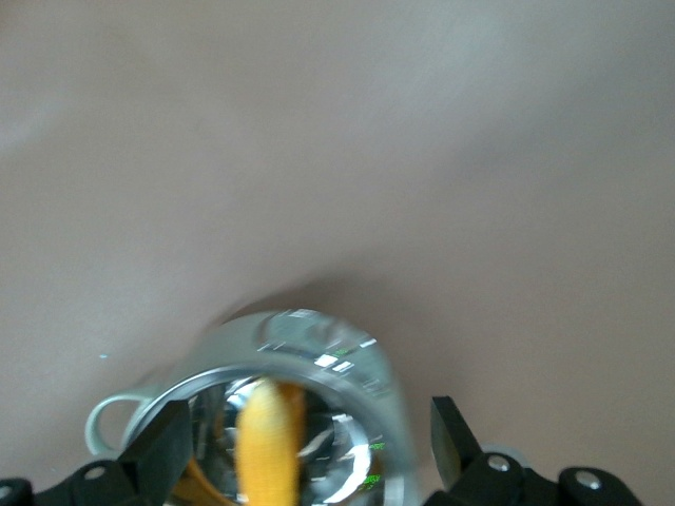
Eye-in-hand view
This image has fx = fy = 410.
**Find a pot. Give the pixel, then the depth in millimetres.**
<348, 364>, 313mm

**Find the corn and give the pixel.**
<269, 448>

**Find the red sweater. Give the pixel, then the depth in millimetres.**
I don't see the red sweater anywhere in the frame.

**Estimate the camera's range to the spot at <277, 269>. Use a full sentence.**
The estimated depth of the spot at <277, 269> from the camera is 412mm.

